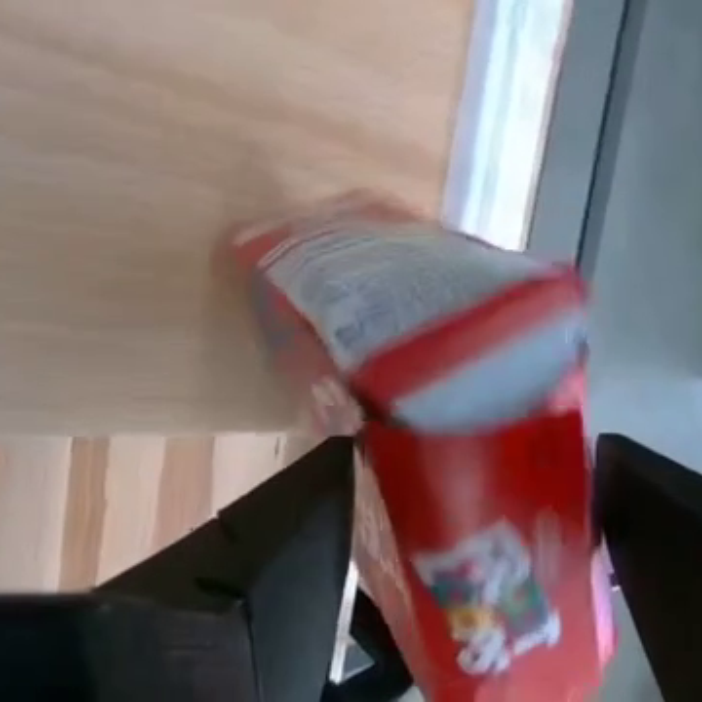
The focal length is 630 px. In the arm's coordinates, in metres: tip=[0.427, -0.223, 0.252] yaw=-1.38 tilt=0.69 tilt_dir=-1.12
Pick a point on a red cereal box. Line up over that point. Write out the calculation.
Red cereal box: pixel (451, 429)
Where the gripper would land: (484, 458)
Error right in the picture ≈ -0.012 m
Error up in the picture ≈ 0.010 m
Picture right, in the arm's axes = (cos(yaw), sin(yaw)) = (cos(-1.38), sin(-1.38)) = (0.190, -0.982)
Picture up, in the arm's axes = (-sin(yaw), cos(yaw)) = (0.982, 0.190)
Move = error right × picture right + error up × picture up = -0.012 × (0.190, -0.982) + 0.010 × (0.982, 0.190) = (0.008, 0.014) m
New position = tip + move = (0.427, -0.223) + (0.008, 0.014) = (0.435, -0.209) m
Length of the move = √(0.008² + 0.014²) = 0.016 m
Lined up to begin with (within 0.02 m)? 0.016 < 0.02, so yes
